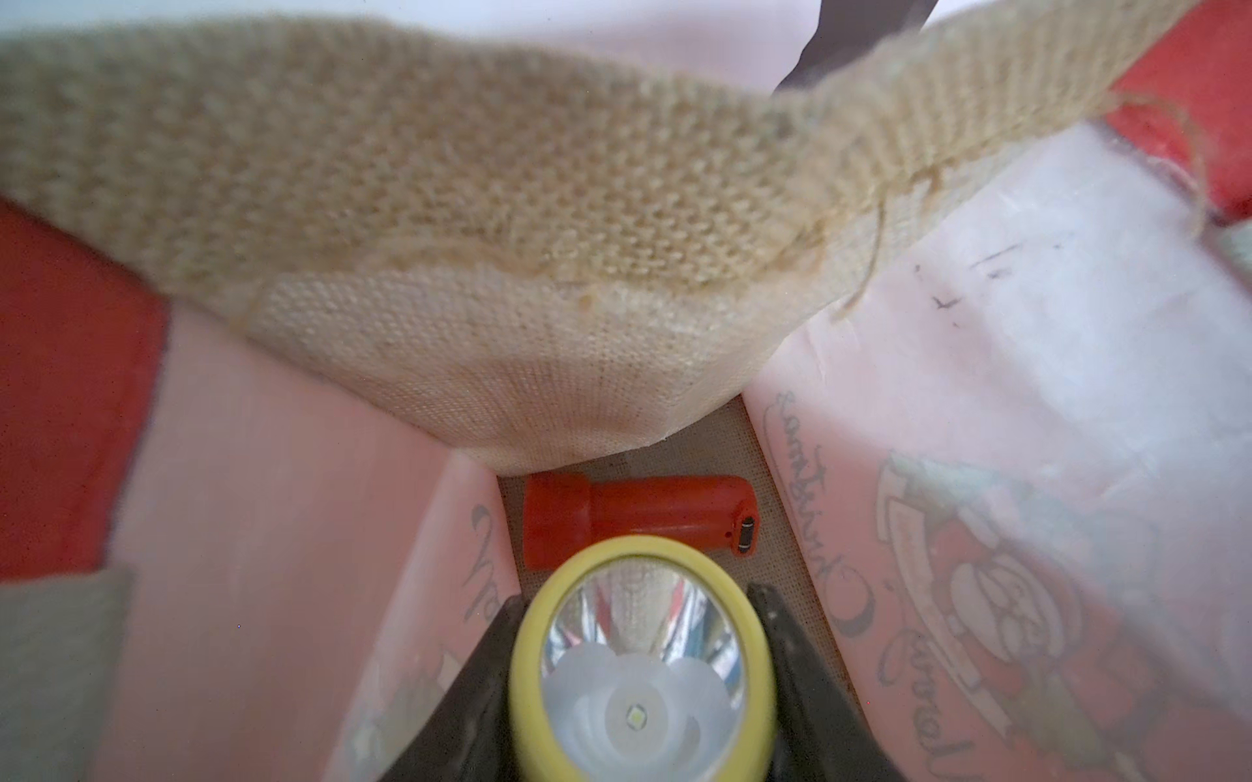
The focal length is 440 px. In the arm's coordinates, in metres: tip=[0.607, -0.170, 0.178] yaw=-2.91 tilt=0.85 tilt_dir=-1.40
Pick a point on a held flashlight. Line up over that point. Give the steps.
Held flashlight: pixel (640, 683)
Spot straight below the gripper: (631, 621)
Error right in the picture ≈ 0.000 m
Error up in the picture ≈ -0.006 m
Picture right, in the arm's axes = (cos(yaw), sin(yaw)) = (cos(-2.91), sin(-2.91)) = (-0.973, -0.230)
Picture up, in the arm's axes = (-sin(yaw), cos(yaw)) = (0.230, -0.973)
Move = error right × picture right + error up × picture up = 0.000 × (-0.973, -0.230) + (-0.006) × (0.230, -0.973) = (-0.001, 0.006) m
Target = tip + move = (0.607, -0.170) + (-0.001, 0.006) = (0.606, -0.164) m
Distance to move = √((-0.001)² + 0.006²) = 0.006 m
Lined up before moving (within 0.02 m)? 0.006 < 0.02, so yes
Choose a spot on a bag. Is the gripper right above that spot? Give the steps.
Bag: pixel (475, 170)
Spot straight below the gripper: (631, 621)
Error right in the picture ≈ -0.021 m
Error up in the picture ≈ 0.047 m
Picture right, in the arm's axes = (cos(yaw), sin(yaw)) = (cos(-2.91), sin(-2.91)) = (-0.973, -0.230)
Picture up, in the arm's axes = (-sin(yaw), cos(yaw)) = (0.230, -0.973)
Move = error right × picture right + error up × picture up = -0.021 × (-0.973, -0.230) + 0.047 × (0.230, -0.973) = (0.031, -0.041) m
Target = tip + move = (0.607, -0.170) + (0.031, -0.041) = (0.638, -0.211) m
Distance to move = √(0.031² + (-0.041)²) = 0.051 m
Lined up (within 0.02 m)? 0.051 ≥ 0.02, so no
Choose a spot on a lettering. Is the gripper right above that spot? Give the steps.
Lettering: pixel (803, 466)
Spot straight below the gripper: (631, 621)
Error right in the picture ≈ 0.100 m
Error up in the picture ≈ 0.055 m
Picture right, in the arm's axes = (cos(yaw), sin(yaw)) = (cos(-2.91), sin(-2.91)) = (-0.973, -0.230)
Picture up, in the arm's axes = (-sin(yaw), cos(yaw)) = (0.230, -0.973)
Move = error right × picture right + error up × picture up = 0.100 × (-0.973, -0.230) + 0.055 × (0.230, -0.973) = (-0.085, -0.077) m
Target = tip + move = (0.607, -0.170) + (-0.085, -0.077) = (0.522, -0.247) m
Distance to move = √((-0.085)² + (-0.077)²) = 0.115 m
Lined up (within 0.02 m)? 0.115 ≥ 0.02, so no
